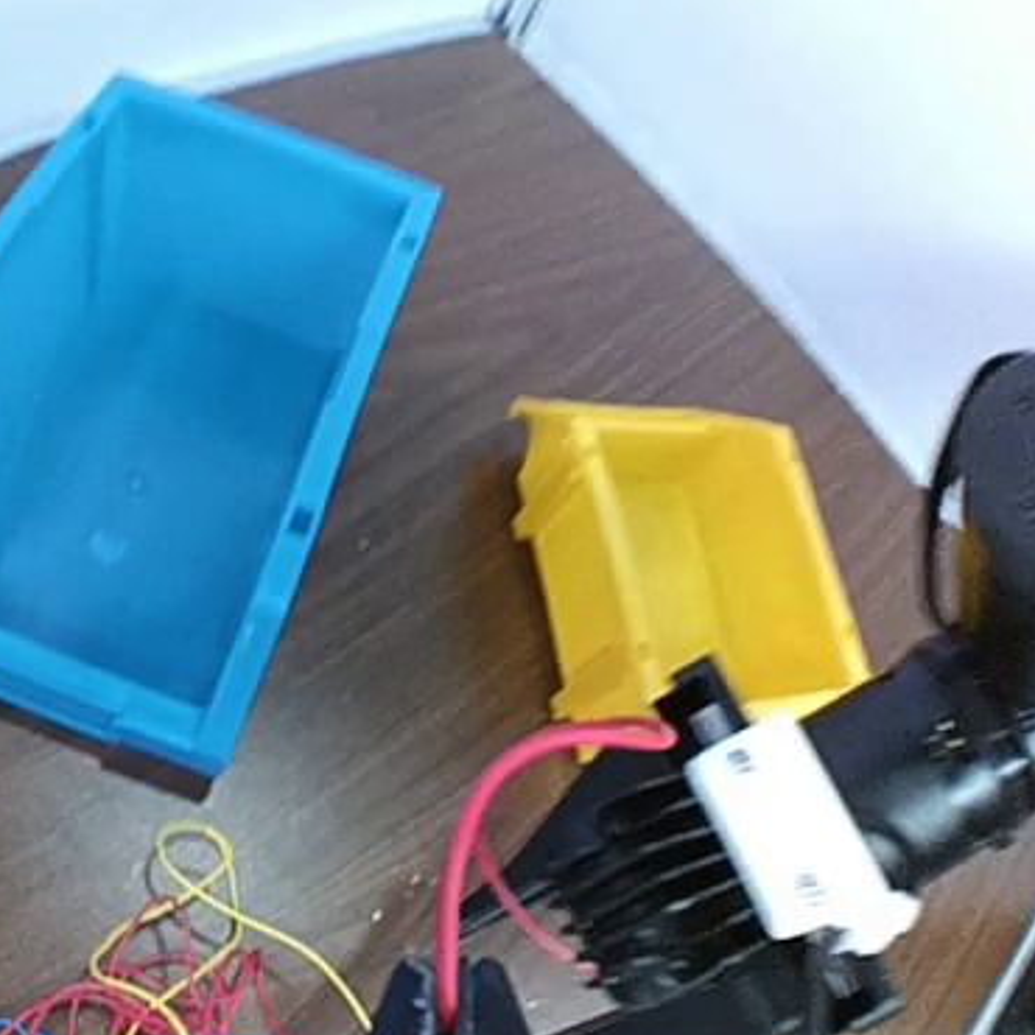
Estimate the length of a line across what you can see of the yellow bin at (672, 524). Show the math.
True span ~ 13.6 cm
Edges: (538, 561), (832, 556)
Apparent span = sqrt((832 - 538)**2 + (561 - 556)**2) = 294 px
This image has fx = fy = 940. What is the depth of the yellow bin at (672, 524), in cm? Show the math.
Depth = focal length * true span / apparent span = 940 * 13.6 / 294 = 43.5 cm
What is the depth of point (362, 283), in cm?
42.1
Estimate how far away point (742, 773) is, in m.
0.16
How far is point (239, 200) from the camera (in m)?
0.39
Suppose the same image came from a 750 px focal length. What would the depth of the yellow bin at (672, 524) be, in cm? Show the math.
Depth = focal length * true span / apparent span = 750 * 13.6 / 294 = 34.7 cm
